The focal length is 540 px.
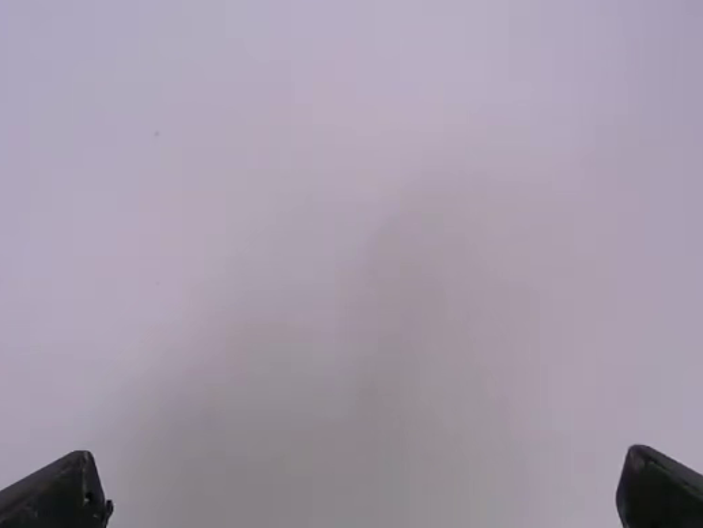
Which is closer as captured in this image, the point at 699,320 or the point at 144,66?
the point at 144,66

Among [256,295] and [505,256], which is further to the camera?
[505,256]

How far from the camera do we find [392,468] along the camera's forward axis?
0.606 ft

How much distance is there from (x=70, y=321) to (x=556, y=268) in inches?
6.92

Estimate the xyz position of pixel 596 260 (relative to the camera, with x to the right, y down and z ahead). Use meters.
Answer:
(0.098, -0.001, 0.213)

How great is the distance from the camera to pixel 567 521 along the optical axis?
0.195 metres

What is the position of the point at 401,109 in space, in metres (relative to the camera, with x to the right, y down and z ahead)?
(0.019, -0.058, 0.204)

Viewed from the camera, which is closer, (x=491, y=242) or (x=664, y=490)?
(x=664, y=490)

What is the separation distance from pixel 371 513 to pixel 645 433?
114mm

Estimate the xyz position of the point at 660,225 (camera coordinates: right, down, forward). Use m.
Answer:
(0.130, -0.016, 0.221)

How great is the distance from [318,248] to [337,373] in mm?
45

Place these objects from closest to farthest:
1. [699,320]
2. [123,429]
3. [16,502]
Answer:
[16,502], [123,429], [699,320]

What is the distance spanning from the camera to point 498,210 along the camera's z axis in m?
0.207

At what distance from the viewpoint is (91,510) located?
9.1 centimetres

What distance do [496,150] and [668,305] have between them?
0.097 m

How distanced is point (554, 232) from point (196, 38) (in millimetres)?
152

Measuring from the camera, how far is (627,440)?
0.205 metres

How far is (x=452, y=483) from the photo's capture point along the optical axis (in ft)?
0.618

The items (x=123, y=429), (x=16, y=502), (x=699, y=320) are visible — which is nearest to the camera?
(x=16, y=502)

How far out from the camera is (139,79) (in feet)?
0.608

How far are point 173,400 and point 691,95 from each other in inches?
9.73

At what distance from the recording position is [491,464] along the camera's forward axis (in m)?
0.192

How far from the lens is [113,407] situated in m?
0.169
